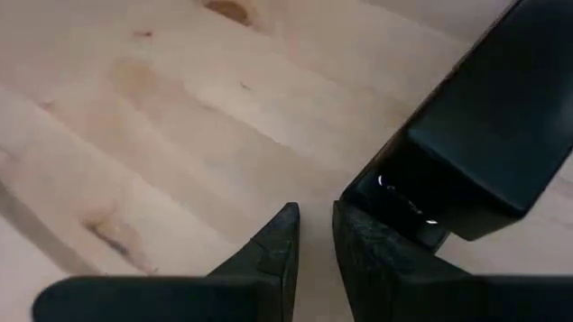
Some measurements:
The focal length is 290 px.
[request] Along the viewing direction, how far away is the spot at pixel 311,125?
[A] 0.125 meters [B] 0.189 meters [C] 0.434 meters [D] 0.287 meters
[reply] [A] 0.125 meters
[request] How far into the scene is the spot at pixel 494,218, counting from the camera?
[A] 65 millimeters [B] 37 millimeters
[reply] [A] 65 millimeters
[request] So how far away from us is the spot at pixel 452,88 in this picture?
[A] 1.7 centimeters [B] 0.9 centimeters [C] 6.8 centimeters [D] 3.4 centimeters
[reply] [C] 6.8 centimeters
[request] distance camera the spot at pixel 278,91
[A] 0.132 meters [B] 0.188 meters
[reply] [A] 0.132 meters
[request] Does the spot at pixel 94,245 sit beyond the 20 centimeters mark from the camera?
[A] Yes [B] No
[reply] [B] No
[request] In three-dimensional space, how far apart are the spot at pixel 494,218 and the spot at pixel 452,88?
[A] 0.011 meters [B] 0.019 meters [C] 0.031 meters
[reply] [C] 0.031 meters
